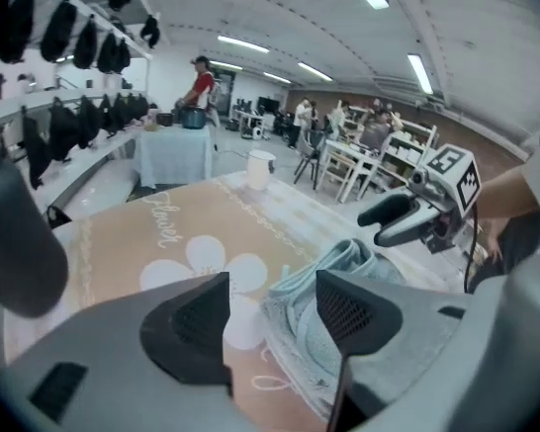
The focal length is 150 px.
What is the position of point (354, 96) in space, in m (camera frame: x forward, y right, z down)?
(3.389, 2.659, -3.696)

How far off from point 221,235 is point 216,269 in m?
0.066

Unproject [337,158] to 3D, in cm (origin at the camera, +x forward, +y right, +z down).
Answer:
(199.3, 101.3, -84.3)

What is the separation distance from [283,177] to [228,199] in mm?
2304

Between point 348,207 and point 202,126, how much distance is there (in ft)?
7.625

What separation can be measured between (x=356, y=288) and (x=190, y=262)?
21.5cm

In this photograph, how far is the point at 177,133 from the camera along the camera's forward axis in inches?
43.65

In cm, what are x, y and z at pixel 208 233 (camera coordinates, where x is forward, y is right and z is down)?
(25.5, -10.9, 3.3)

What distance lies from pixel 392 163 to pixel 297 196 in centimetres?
414.9

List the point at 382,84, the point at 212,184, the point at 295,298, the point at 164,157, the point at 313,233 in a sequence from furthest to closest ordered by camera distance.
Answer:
1. the point at 382,84
2. the point at 164,157
3. the point at 212,184
4. the point at 313,233
5. the point at 295,298

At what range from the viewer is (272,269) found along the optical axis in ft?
0.752

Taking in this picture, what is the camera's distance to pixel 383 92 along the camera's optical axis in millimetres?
2696

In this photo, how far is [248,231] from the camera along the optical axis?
0.920ft

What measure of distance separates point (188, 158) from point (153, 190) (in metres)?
0.478

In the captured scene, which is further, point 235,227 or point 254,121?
point 254,121

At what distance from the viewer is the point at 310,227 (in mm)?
327

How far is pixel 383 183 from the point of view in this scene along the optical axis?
3084 mm

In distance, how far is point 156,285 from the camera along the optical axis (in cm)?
16.4

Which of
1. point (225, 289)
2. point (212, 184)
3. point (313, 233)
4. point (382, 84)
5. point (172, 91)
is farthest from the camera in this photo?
point (172, 91)

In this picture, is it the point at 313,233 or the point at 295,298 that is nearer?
the point at 295,298

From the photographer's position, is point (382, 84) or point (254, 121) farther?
point (254, 121)

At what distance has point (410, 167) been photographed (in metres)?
2.581

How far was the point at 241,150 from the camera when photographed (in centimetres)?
336.8
